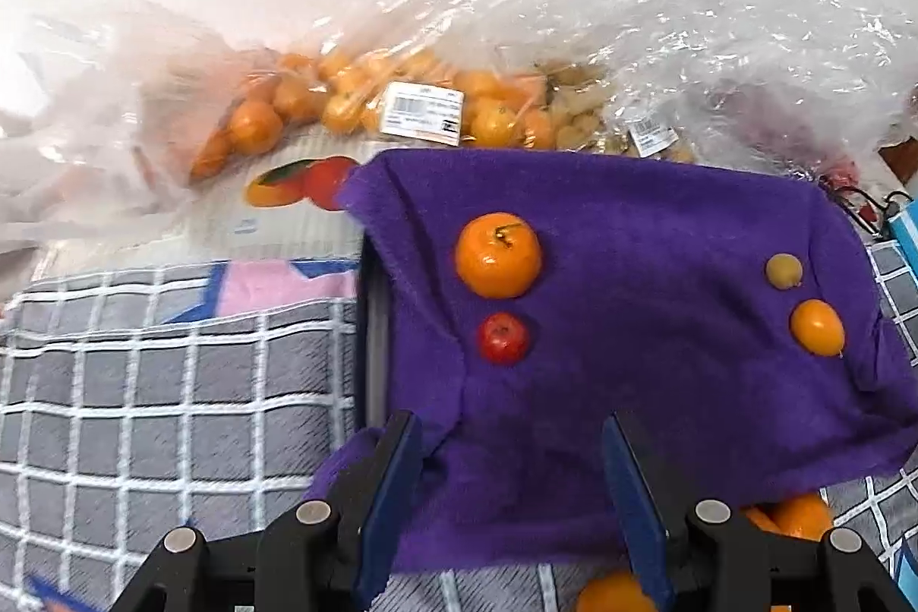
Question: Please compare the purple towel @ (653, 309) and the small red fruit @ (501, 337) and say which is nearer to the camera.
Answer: The small red fruit, I think.

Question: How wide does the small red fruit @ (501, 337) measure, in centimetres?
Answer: I'd say 2.4 cm.

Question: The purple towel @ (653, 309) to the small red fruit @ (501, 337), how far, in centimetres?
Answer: I'd say 9.3 cm.

